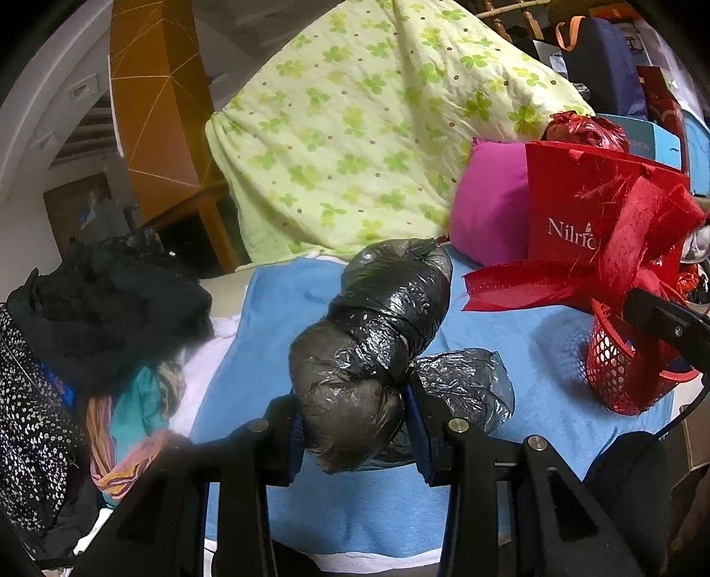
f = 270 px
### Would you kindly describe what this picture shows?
A black gripper is positioned around a bundle wrapped in black plastic on a blue cloth, with piled clothes on the left and a red bag, a pink cushion and a red basket on the right.

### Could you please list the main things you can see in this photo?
Gripper, black plastic bundle, cloths, clothes, red bag, basket, pink cushion

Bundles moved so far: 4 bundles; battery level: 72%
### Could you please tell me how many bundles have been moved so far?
So far, 4 bundles have been moved.

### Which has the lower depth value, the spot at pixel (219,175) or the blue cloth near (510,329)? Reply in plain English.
The blue cloth near (510,329) is nearer.

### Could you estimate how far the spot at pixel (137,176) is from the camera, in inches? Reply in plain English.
It's 32.2 inches away.

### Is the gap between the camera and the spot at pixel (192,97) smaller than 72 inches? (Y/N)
Y.

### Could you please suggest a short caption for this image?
Gripper reaching for a black plastic bundle

